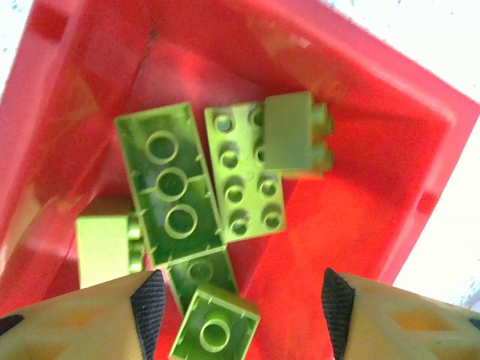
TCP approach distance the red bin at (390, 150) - 4 cm
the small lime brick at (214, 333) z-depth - 13 cm
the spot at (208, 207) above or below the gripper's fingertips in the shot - above
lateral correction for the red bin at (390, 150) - 5 cm to the right
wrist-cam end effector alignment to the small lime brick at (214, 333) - 1 cm to the left; 5 cm down
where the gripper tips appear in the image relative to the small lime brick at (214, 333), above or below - above
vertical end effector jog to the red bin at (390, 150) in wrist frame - 3 cm up
